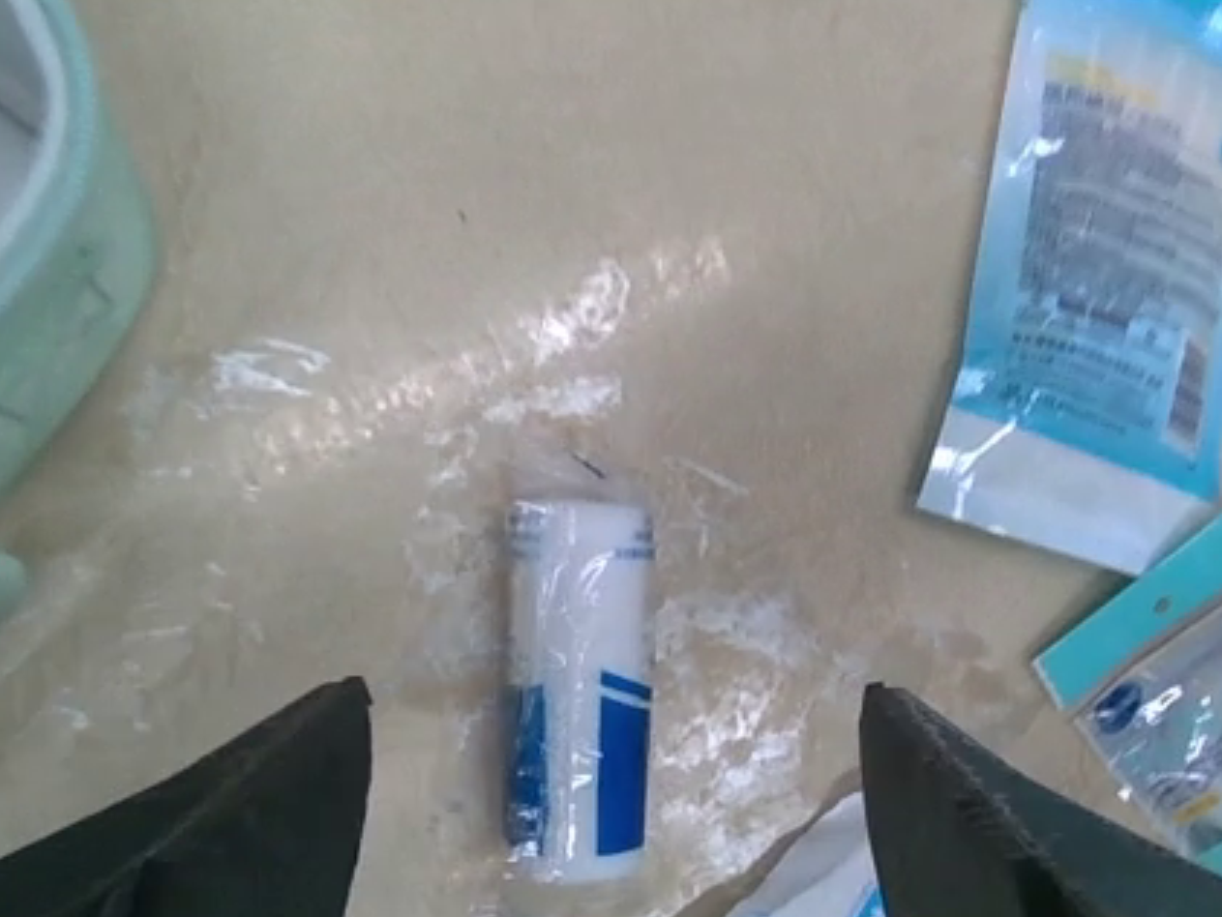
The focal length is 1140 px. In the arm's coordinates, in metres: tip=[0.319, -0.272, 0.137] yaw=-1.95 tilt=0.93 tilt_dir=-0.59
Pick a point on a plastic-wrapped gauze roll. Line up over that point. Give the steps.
Plastic-wrapped gauze roll: at (581, 555)
Where the gripper would land: (485, 658)
Offset right in the picture: about 0.016 m
Offset up in the picture: about 0.024 m
Picture right, in the arm's axes = (cos(yaw), sin(yaw)) = (cos(-1.95), sin(-1.95)) = (-0.370, -0.929)
Picture up, in the arm's axes = (-sin(yaw), cos(yaw)) = (0.929, -0.370)
Move = offset right * picture right + offset up * picture up = 0.016 * (-0.370, -0.929) + 0.024 * (0.929, -0.370) = (0.016, -0.024) m
Target = tip + move = (0.319, -0.272) + (0.016, -0.024) = (0.335, -0.296) m
Length of the move = sqrt(0.016^2 + (-0.024)^2) = 0.029 m
Lined up before moving (within 0.02 m)? 0.029 >= 0.02, so no
